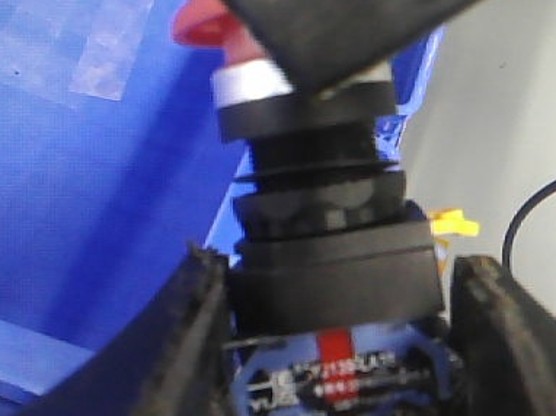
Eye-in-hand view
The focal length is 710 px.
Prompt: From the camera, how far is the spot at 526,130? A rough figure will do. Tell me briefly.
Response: From where the picture was taken, the spot at 526,130 is about 1.30 m away.

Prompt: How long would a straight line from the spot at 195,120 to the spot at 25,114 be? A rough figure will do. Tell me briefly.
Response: The distance of the spot at 195,120 from the spot at 25,114 is about 0.10 m.

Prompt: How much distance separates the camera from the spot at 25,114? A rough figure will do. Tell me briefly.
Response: The camera sees the spot at 25,114 at a depth of 0.42 m.

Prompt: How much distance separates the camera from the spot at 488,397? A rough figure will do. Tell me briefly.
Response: The camera sees the spot at 488,397 at a depth of 0.10 m.

